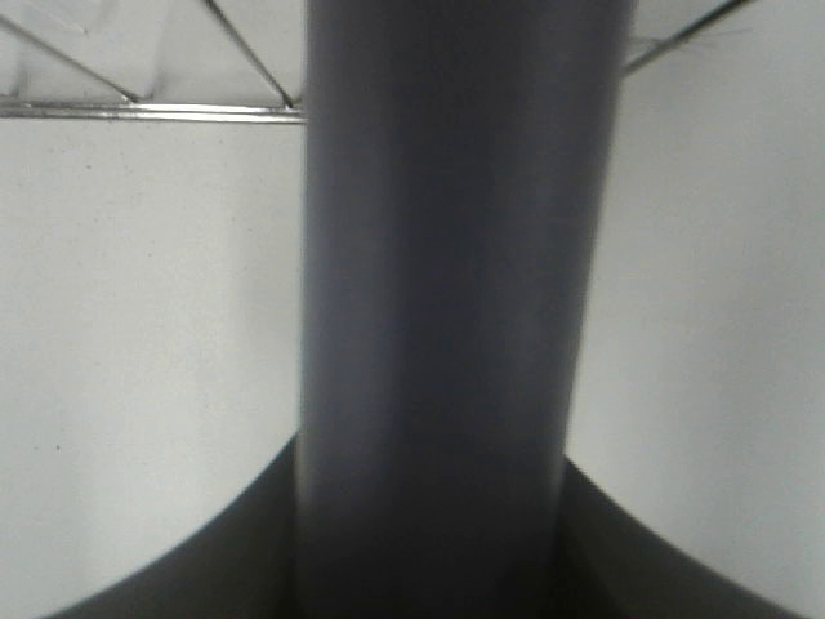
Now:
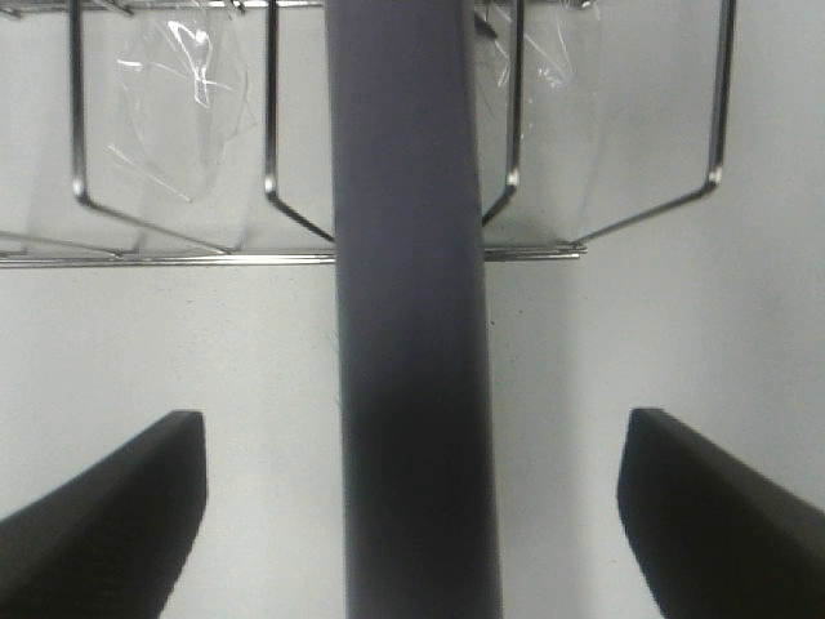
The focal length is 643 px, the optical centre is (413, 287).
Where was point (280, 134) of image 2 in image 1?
out of view
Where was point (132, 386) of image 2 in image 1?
[19, 272]
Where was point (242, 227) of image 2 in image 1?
[155, 70]
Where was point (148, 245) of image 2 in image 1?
[31, 89]
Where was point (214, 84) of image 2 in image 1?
out of view
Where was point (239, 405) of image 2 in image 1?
[157, 299]
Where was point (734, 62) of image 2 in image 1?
out of view
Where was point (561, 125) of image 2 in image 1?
out of view
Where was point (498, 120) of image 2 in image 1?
out of view
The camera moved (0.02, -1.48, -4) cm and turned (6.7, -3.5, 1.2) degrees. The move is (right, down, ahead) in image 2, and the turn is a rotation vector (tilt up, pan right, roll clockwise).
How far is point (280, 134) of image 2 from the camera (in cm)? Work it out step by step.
In image 1: out of view, so can't triangulate
Depth by eye ~ 21.9 cm
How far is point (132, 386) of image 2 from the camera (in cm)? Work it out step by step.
In image 1: (19, 272)
Lens distortion: small
Corrected for the turn = (19, 272) rotated by (-6.7, 3.5, -1.2) degrees = (70, 354)
Parallax in x = 70 - 132 = -62 px
Pixels from centre = 70 - 413 = -343 px
Depth = (focal length * move right - pixels from centre * move ahead) / parallax = (643 * 0.02 - (-343) * (-4)) / (-62) = (12.86 - 1372) / (-62) = -1359.14 / (-62) = 21.9 cm
